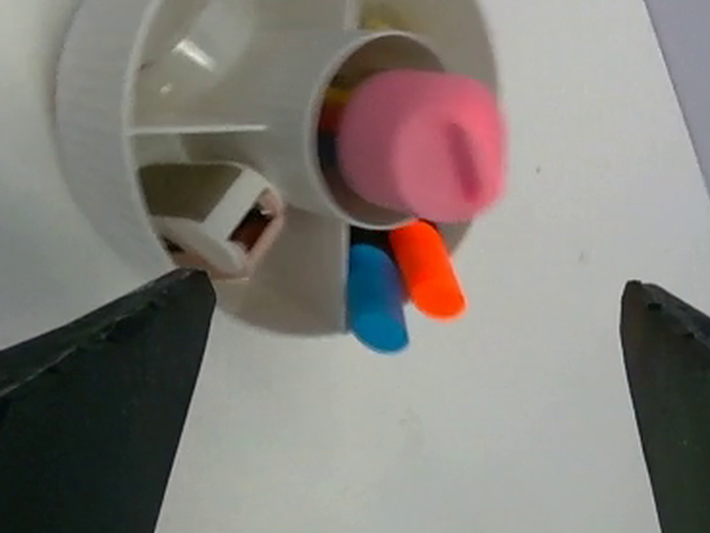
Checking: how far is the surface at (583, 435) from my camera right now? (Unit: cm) 55.1 centimeters
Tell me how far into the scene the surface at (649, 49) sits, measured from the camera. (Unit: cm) 49.7 centimeters
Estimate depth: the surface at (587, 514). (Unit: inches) 22.7 inches
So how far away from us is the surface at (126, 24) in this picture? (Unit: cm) 21.6 centimeters
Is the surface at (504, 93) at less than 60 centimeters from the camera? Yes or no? yes
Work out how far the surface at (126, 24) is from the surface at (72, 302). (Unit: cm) 13.4 centimeters
